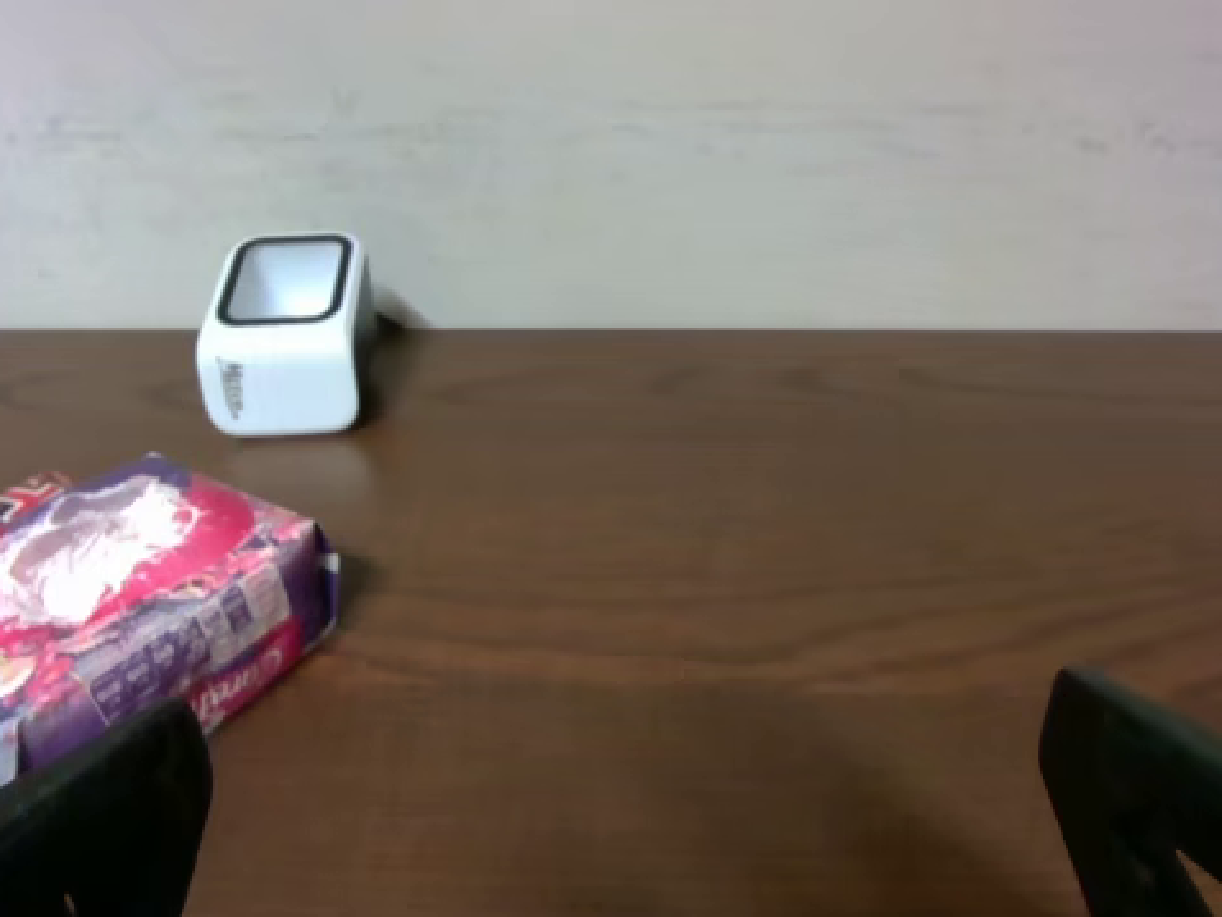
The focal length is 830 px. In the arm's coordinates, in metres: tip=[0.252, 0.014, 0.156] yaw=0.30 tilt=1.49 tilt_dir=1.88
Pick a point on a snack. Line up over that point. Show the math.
Snack: pixel (147, 592)
Spot straight below the gripper: below the image
Error right in the image ≈ -0.160 m
Error up in the image ≈ 0.156 m
Image right, in the arm's axes = (cos(yaw), sin(yaw)) = (cos(0.30), sin(0.30)) = (0.955, 0.296)
Image up, in the arm's axes = (-sin(yaw), cos(yaw)) = (-0.296, 0.955)
Move = error right · image right + error up · image up = -0.160 · (0.955, 0.296) + 0.156 · (-0.296, 0.955) = (-0.199, 0.102) m
Goal = tip + move = (0.252, 0.014) + (-0.199, 0.102) = (0.053, 0.116) m
Distance to move = √((-0.199)² + 0.102²) = 0.224 m
Lined up already (within 0.02 m)? 0.224 ≥ 0.02, so no
